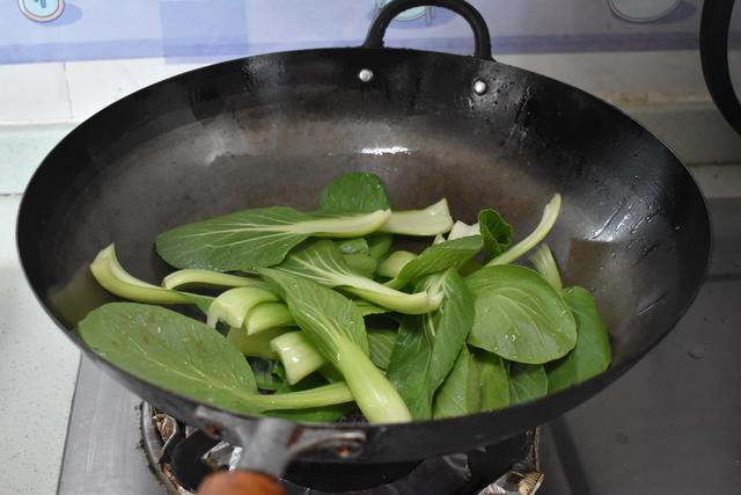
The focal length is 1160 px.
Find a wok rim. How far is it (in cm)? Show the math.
Position in the image: (415, 424)
Edges: (21, 221), (687, 308)
Apparent size = √((687 − 21)² + (308 − 221)²) = 672 px
Actual size ≈ 28.5 cm
Depth = focal length × actual size / apparent size = 1160 × 28.5 / 672 = 49.2 cm
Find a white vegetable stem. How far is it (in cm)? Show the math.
Position in the image: (129, 282)
Edges: (90, 263), (191, 303)
Apparent size = √((191 − 90)² + (303 − 263)²) = 109 px
Actual size ≈ 5.7 cm
Depth = focal length × actual size / apparent size = 1160 × 5.7 / 109 = 60.7 cm
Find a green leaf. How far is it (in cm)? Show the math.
Position in the image: (186, 358)
Edges: (82, 321), (349, 400)
Apparent size = √((349 − 82)² + (400 − 321)²) = 278 px
Actual size ≈ 13.2 cm
Depth = focal length × actual size / apparent size = 1160 × 13.2 / 278 = 55.1 cm
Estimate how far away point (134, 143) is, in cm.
66.3
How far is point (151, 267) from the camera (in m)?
0.648
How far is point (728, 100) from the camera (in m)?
0.774
